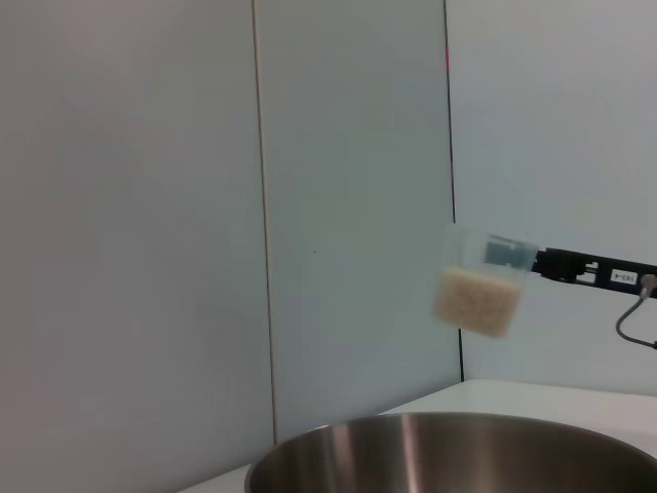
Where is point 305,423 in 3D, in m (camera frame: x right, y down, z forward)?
(-0.018, 0.195, 0.700)

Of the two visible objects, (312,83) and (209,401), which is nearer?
(209,401)

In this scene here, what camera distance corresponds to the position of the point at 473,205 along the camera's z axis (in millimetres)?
950

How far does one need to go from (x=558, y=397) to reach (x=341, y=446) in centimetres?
50.3

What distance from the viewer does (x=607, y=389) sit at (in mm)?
834

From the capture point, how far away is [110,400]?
1.738 feet

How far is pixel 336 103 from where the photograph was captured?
2.538 feet

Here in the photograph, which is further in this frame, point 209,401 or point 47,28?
point 209,401

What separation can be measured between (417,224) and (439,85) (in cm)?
22.7

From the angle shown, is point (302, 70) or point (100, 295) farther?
point (302, 70)

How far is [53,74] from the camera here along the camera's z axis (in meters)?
0.507

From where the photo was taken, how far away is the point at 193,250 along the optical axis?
0.600 meters

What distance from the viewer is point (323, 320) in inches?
28.96

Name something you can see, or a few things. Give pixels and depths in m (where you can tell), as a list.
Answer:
- grey wall panels (350, 205): 0.784 m
- grain cup (481, 280)

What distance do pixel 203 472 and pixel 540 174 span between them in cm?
60.1

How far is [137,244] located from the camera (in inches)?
21.84

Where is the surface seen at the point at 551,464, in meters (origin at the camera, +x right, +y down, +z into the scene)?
(0.141, 0.132, 0.387)

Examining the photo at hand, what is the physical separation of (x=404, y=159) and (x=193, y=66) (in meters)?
0.365
